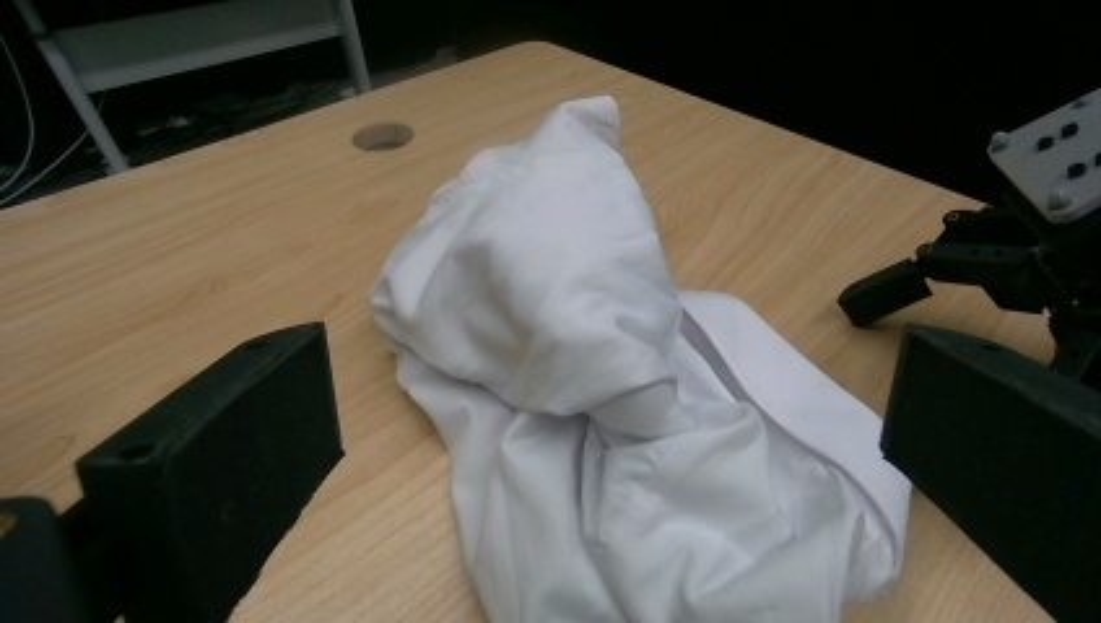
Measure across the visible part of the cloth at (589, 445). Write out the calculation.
Physical size ~ 16.3 cm
Opposite edges: (462, 553), (751, 311)
Size in pixels = sqrt((751 - 462)**2 + (553 - 311)**2) = 377 px
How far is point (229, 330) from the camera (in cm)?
29.8
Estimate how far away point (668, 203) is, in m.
0.390
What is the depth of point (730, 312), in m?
0.261
